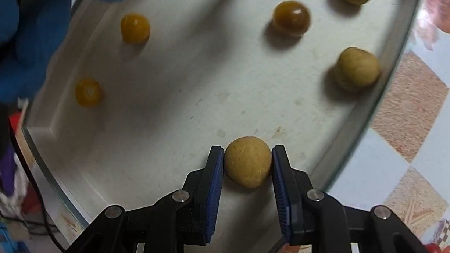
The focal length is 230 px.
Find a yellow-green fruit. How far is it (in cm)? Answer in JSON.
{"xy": [248, 157], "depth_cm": 11.0}
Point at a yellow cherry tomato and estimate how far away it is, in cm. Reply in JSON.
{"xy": [89, 93], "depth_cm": 13.2}
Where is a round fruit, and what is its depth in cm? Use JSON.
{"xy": [291, 18], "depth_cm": 11.8}
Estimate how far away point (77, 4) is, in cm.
12.4
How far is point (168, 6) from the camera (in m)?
0.146
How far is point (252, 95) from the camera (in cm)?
13.2
